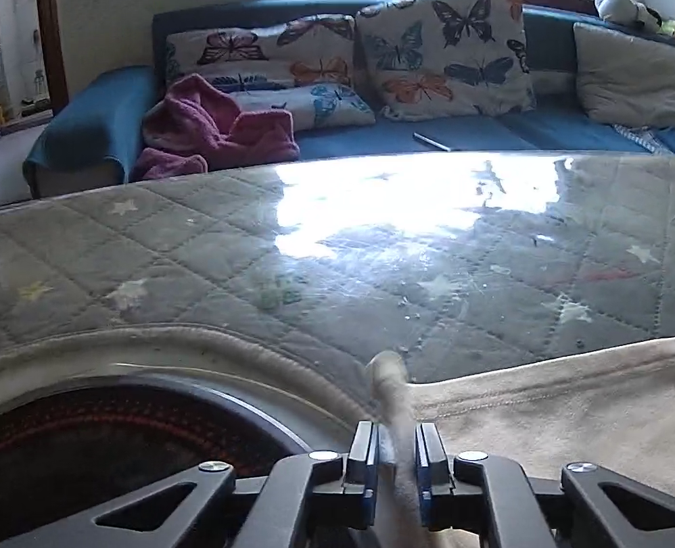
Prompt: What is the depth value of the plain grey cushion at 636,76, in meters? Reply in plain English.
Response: The camera is separated from the plain grey cushion at 636,76 by 1.689 m.

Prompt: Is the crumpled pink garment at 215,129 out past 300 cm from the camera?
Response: no

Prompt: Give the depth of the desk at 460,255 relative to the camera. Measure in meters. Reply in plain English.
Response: The camera sees the desk at 460,255 at a depth of 0.306 m.

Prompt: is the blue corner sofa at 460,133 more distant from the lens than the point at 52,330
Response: yes

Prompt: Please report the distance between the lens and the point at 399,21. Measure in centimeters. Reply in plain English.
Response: In this image, the depth of the point at 399,21 is roughly 154.7 cm.

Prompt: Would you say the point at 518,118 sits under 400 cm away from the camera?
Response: yes

